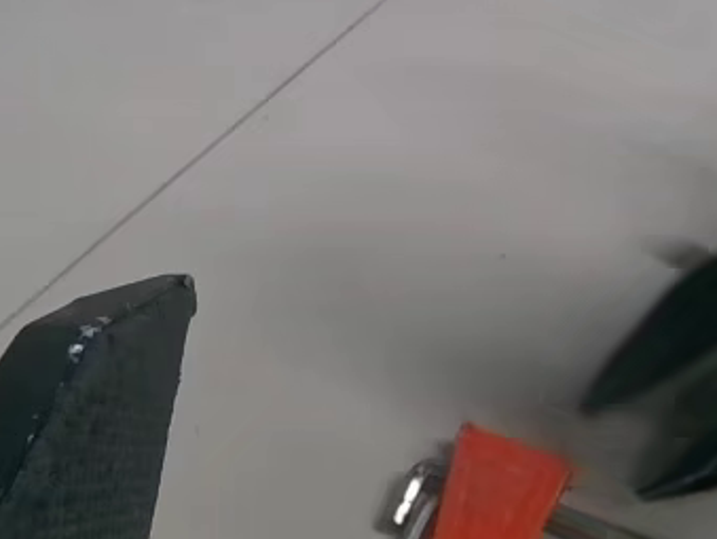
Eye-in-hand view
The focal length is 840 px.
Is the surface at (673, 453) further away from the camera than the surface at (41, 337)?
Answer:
yes
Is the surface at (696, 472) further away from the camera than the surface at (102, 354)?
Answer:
yes
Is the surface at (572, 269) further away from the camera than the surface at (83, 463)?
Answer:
yes
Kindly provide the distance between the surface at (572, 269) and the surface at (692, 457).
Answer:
2.6 in
